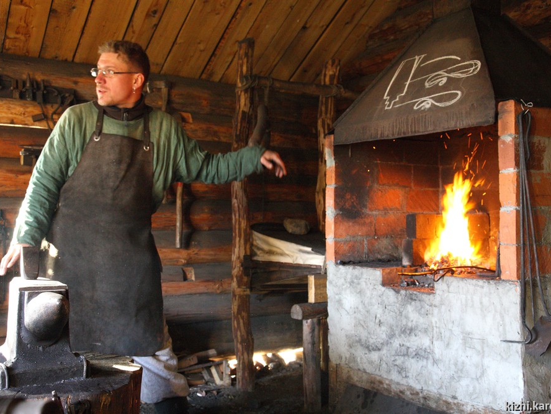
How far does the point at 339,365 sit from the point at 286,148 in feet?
7.87

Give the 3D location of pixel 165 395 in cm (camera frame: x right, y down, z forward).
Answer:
(-62, 107, 343)

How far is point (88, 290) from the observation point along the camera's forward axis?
292 centimetres

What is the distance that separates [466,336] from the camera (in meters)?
3.06

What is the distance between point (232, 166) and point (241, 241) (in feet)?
5.29

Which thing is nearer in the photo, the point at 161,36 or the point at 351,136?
the point at 351,136

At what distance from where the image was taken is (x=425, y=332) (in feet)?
10.8

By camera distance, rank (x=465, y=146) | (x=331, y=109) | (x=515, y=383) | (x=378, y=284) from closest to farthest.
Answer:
(x=515, y=383) → (x=378, y=284) → (x=465, y=146) → (x=331, y=109)

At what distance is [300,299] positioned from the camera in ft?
18.9

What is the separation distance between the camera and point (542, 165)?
2.96m

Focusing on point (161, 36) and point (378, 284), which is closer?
point (378, 284)

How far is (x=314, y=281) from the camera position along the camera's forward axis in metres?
4.14

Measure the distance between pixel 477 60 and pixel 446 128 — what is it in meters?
0.41

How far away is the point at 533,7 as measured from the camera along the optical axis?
4172 millimetres

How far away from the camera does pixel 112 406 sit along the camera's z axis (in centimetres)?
195

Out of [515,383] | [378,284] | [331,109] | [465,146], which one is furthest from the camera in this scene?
[331,109]

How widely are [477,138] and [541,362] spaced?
178 cm

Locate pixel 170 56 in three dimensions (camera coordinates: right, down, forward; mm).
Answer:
(-866, -1241, 4986)

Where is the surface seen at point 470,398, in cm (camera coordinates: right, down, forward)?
(99, 98, 307)

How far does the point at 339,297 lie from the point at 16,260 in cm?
205

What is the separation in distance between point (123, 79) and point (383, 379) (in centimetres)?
225

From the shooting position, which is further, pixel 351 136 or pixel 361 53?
pixel 361 53

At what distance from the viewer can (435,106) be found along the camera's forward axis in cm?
308
